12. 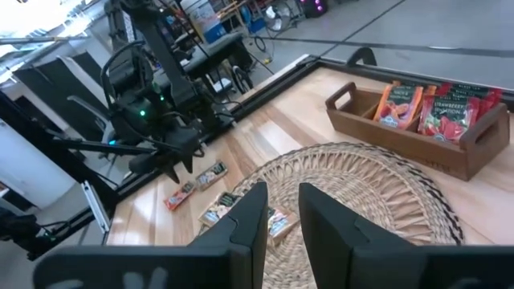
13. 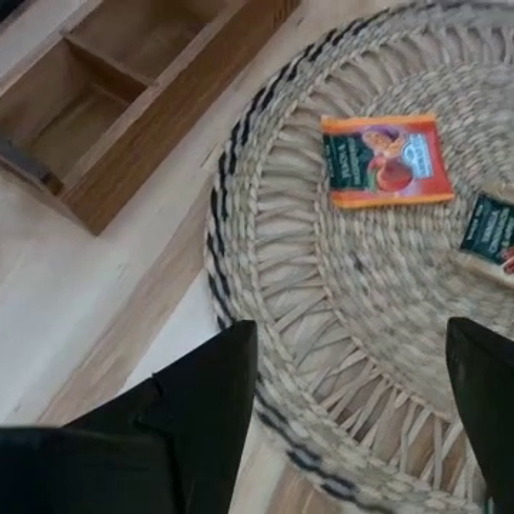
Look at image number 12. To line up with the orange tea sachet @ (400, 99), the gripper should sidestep right.
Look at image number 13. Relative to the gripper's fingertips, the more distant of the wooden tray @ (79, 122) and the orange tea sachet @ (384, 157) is the wooden tray.
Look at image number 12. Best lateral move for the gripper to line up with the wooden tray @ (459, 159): right.
